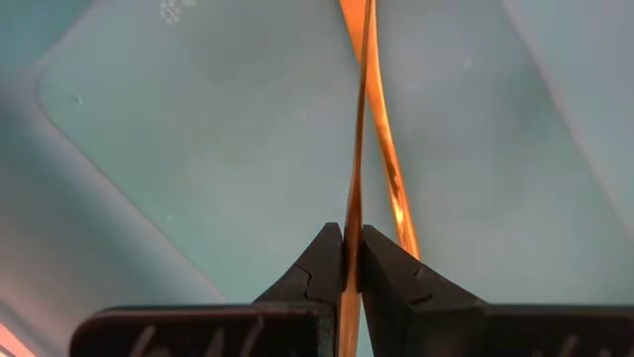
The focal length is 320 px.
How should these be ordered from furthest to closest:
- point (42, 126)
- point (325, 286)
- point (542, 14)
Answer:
point (42, 126), point (542, 14), point (325, 286)

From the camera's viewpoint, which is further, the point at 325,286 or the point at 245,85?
the point at 245,85

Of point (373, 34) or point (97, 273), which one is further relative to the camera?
point (97, 273)

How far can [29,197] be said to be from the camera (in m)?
0.129

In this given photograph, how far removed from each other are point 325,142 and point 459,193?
58 millimetres

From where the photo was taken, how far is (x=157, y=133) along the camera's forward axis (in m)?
0.131

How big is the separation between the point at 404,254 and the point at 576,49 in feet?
0.315

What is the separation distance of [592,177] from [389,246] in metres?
0.096

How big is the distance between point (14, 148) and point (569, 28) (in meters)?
0.208

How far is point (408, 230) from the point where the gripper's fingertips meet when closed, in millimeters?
39

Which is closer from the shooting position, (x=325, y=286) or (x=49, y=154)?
(x=325, y=286)

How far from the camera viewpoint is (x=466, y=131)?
0.122 meters

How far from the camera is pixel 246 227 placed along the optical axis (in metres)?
0.144

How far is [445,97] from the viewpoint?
118 mm

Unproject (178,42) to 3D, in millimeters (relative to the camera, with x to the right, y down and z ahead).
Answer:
(-52, -51, 117)

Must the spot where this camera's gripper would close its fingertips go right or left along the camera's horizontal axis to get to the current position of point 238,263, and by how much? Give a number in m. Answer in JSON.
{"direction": "left", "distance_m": 0.049}

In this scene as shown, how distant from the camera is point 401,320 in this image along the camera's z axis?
6.0 centimetres

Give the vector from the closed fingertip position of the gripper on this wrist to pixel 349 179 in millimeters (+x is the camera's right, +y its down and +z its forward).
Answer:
(2, -20, 22)

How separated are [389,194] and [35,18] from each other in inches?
5.76

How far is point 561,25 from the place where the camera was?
0.349ft

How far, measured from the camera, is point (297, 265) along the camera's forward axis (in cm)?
7.4

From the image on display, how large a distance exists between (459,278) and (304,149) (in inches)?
3.55

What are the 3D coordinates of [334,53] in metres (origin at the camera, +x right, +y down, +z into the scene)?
(0.005, -0.046, 0.115)

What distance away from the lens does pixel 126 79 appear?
12.4 centimetres

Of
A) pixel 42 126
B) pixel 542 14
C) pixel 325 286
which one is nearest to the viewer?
pixel 325 286

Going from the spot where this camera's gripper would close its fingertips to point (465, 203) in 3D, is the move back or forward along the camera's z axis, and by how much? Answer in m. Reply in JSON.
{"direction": "forward", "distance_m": 0.022}

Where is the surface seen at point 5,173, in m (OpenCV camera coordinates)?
(-0.122, -0.003, 0.124)
